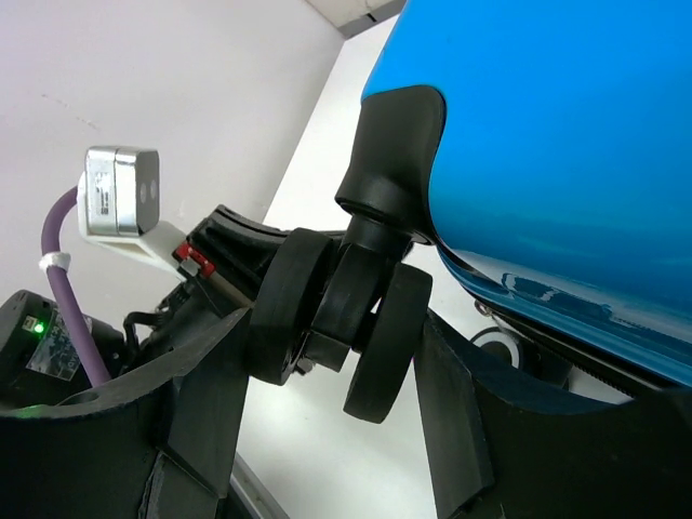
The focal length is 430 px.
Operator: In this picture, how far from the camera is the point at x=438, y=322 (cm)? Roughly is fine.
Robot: 13 cm
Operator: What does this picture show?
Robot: It shows dark gripper jaws around a black caster wheel on a shiny blue case, with more robotic equipment and a purple cable on the left.
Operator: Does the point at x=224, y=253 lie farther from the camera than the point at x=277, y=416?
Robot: No
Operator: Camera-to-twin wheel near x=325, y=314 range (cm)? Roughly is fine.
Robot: 13 cm
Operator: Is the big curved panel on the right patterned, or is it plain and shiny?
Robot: Plain and shiny
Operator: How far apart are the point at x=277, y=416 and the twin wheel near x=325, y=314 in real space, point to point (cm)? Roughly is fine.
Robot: 40 cm
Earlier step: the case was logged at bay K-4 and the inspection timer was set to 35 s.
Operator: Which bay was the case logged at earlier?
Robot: Bay K-4
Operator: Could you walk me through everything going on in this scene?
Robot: A glossy blue case with a black twin caster wheel at its corner fills the right side, above a white surface. Dark gripper jaws reach in from the bottom edge on either side of the wheel. On the left is other black equipment with a small silver camera-like device and a purple cable, in front of a pale wall.
